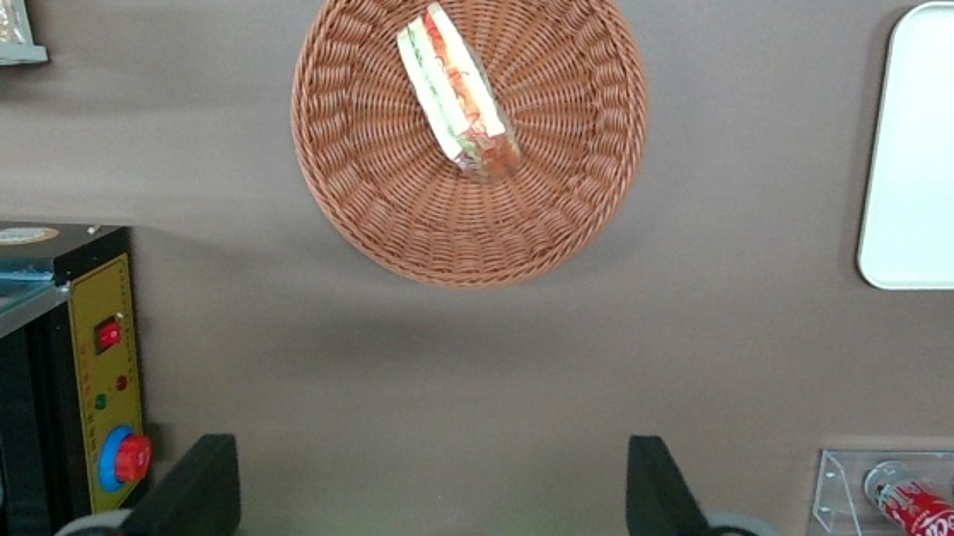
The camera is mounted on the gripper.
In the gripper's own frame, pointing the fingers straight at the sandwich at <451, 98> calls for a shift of 1.3 cm to the left and 9.7 cm up.
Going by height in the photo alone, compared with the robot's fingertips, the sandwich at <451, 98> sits higher.
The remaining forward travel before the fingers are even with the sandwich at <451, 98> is 35.0 cm.
